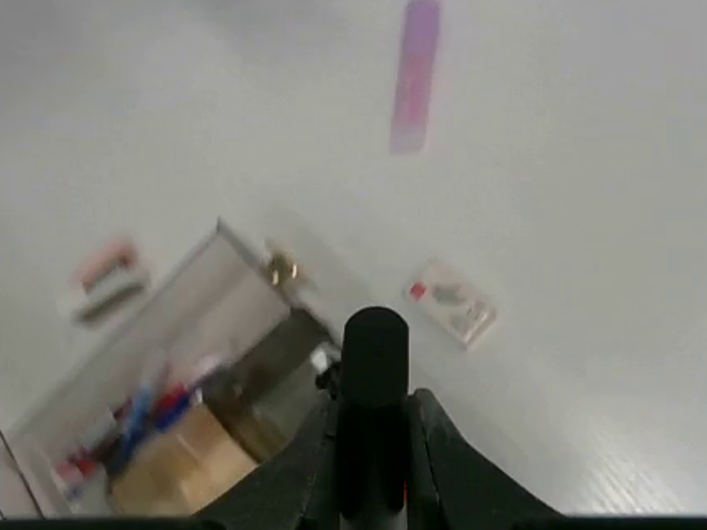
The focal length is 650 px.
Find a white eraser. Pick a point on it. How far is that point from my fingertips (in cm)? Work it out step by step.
Where the fingertips would meet: pixel (373, 404), depth ≈ 14.9 cm
White eraser: pixel (446, 297), depth ≈ 40.6 cm
Ahead = object depth - fingertip depth = 40.6 - 14.9 = 25.7 cm
Right of the fingertips ≈ 4.0 cm
Down from the fingertips ≈ -2.9 cm
Straight-line distance = √(ahead² + right² + down²) = √(25.7² + 4.0² + (-2.9)²) = 26.2 cm
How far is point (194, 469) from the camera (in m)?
0.432
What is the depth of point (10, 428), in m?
0.477
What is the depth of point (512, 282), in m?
0.414
